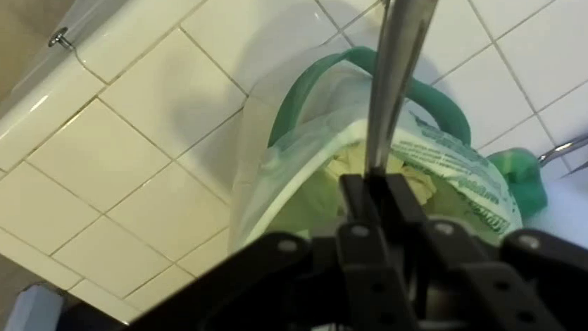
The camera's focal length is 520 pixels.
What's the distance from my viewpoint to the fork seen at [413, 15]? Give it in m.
0.133
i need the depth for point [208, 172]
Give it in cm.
57.4
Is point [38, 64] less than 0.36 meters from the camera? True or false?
false
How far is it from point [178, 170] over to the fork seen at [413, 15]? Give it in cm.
46.5
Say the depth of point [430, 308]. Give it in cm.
12.9
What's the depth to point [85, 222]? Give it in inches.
23.4
